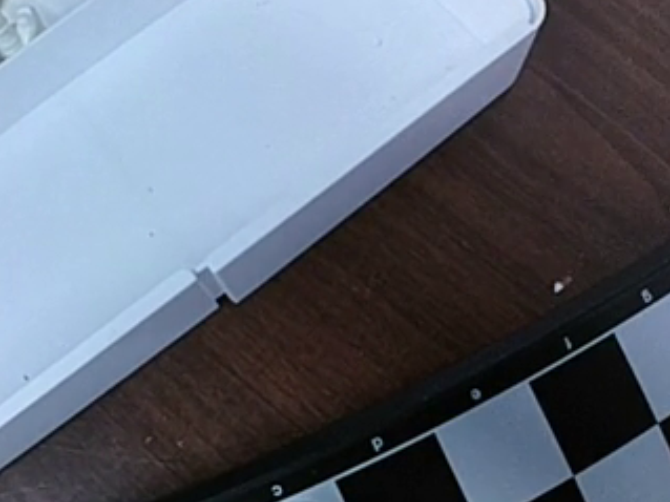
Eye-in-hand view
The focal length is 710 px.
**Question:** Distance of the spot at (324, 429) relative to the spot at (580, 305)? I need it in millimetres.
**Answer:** roughly 86 mm

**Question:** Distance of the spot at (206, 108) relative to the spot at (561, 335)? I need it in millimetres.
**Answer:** roughly 140 mm

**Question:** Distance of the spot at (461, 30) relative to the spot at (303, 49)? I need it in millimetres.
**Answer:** roughly 58 mm

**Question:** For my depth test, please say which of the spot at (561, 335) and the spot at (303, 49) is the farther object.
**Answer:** the spot at (303, 49)

